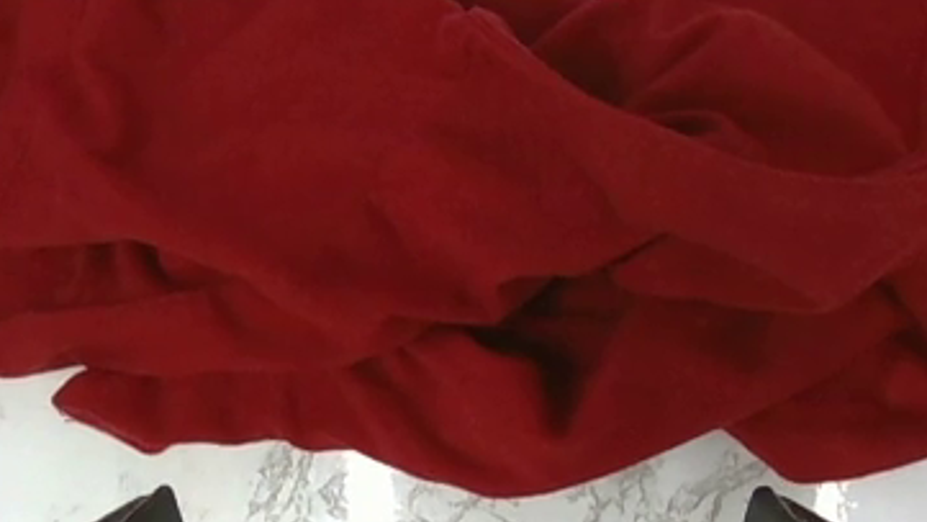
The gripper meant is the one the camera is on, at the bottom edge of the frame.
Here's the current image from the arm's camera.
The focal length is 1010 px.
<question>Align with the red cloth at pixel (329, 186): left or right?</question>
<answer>left</answer>
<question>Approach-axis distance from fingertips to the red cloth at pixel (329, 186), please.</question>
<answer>5.9 inches</answer>
